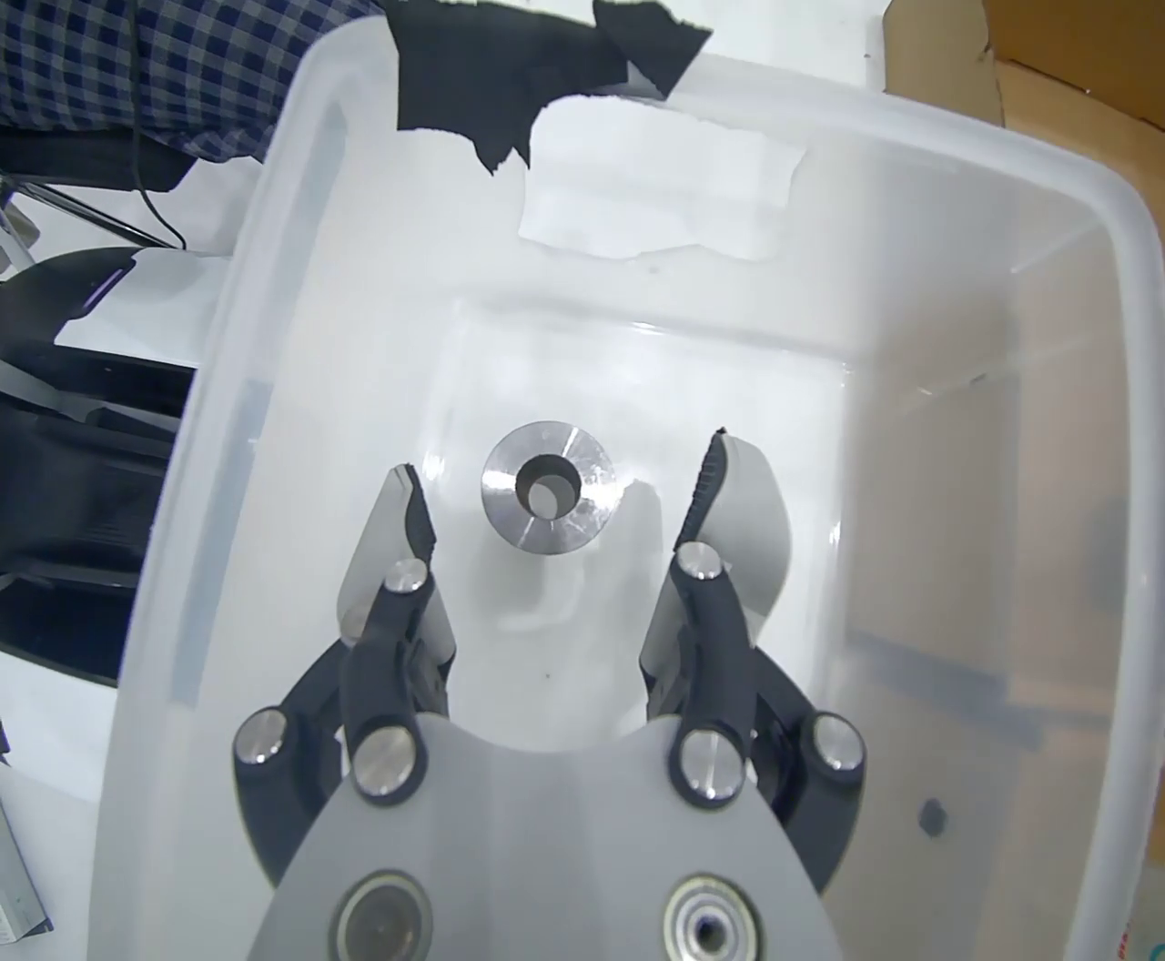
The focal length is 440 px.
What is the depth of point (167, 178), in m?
0.367
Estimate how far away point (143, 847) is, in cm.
6.9
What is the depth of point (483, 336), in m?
0.182
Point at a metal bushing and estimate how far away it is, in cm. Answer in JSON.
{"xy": [552, 489], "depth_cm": 12.8}
